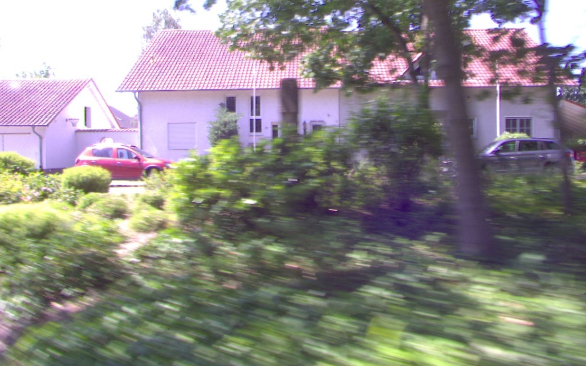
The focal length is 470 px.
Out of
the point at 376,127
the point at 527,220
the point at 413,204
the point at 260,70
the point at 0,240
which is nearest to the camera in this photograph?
the point at 0,240

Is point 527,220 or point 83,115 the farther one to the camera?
point 83,115

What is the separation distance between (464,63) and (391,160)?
3.14 meters

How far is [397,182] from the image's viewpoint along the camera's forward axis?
7674mm

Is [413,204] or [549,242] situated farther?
[413,204]

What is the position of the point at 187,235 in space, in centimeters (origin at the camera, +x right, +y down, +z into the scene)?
(-148, 70, 664)

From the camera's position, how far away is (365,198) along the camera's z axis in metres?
9.07

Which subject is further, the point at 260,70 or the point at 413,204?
the point at 260,70

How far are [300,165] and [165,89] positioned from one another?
18.1 m

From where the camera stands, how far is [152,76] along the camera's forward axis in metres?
24.1

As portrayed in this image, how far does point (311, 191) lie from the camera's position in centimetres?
603

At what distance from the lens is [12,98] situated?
2293cm

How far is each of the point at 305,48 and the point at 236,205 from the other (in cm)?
271

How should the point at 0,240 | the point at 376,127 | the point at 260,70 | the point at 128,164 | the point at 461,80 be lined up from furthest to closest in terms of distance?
the point at 260,70 > the point at 128,164 > the point at 376,127 > the point at 0,240 > the point at 461,80

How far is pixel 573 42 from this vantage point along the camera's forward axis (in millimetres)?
7927

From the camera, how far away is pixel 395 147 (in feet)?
27.1

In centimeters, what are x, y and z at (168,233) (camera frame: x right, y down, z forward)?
(-166, 65, 633)

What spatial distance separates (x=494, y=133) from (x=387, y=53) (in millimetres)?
12014

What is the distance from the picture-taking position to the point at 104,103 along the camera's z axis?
86.7 feet

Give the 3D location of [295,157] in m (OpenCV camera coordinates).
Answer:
(0.04, -0.36, 6.79)

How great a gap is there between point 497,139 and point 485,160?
58.3ft

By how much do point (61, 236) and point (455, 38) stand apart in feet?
17.1

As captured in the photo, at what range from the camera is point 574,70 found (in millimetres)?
8599
